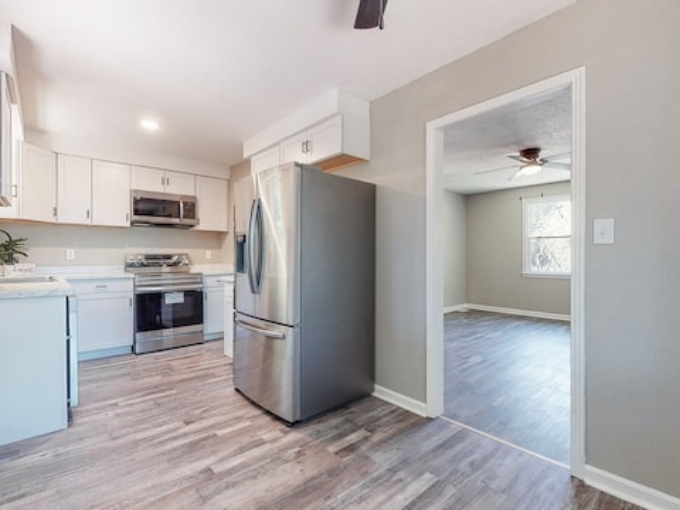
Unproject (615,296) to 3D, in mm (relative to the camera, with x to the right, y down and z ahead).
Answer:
(1328, 201, 1665)

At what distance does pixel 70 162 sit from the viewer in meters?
3.89

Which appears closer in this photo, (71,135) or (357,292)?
(357,292)

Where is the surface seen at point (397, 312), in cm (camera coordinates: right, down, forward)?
(45, 45, 271)

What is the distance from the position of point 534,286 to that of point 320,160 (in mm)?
5180

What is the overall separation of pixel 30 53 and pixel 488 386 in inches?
162

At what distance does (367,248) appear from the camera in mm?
2796

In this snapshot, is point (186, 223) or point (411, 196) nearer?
point (411, 196)

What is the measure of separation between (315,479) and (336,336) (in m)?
0.96

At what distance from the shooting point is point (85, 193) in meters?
3.99

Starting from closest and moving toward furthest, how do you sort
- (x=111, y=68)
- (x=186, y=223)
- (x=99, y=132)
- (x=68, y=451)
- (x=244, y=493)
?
1. (x=244, y=493)
2. (x=68, y=451)
3. (x=111, y=68)
4. (x=99, y=132)
5. (x=186, y=223)

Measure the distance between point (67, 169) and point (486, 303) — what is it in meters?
7.00

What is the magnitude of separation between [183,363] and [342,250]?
2.26m

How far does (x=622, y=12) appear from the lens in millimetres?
1630

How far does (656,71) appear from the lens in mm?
1543

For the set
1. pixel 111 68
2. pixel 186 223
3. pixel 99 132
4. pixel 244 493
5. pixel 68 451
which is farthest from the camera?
pixel 186 223

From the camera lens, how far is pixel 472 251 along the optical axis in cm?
723

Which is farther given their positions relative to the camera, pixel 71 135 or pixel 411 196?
pixel 71 135

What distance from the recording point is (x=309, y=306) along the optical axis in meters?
2.41

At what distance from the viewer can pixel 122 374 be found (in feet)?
10.9

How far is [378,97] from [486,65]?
90 cm

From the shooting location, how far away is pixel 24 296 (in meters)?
2.09

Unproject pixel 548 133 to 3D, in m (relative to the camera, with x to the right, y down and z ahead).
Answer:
(2.18, -1.26, 3.61)
